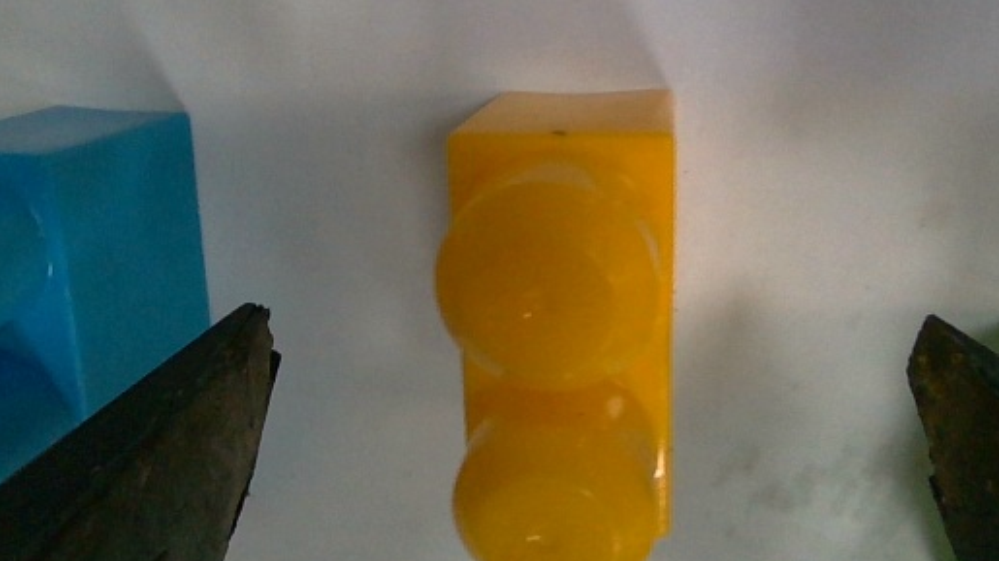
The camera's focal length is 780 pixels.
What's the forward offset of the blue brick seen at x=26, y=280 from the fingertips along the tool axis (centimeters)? 2.2
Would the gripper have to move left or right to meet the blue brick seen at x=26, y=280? left
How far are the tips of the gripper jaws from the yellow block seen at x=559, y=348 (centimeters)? 0.7
